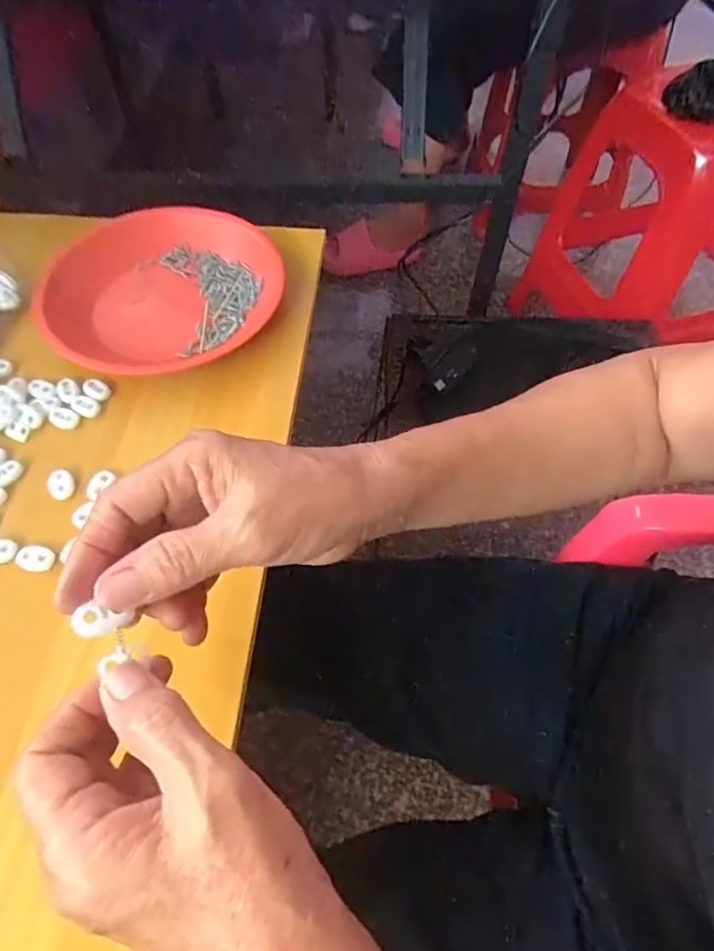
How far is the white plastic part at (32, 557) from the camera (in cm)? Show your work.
Edge pixels: (14, 559), (56, 558)
Actual size ≈ 2.6 cm
Apparent size = √((56 − 14)² + (559 − 558)²) = 42 px
Focal length ≈ 550 px
Depth = focal length × actual size ÷ apparent size = 550 × 2.6 ÷ 42 = 34.0 cm
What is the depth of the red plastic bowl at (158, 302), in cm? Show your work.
Edge pixels: (34, 295), (283, 294)
Actual size ≈ 21.1 cm
Apparent size = √((283 − 34)² + (295 − 294)²) = 249 px
Depth = focal length × actual size ÷ apparent size = 550 × 21.1 ÷ 249 = 46.6 cm
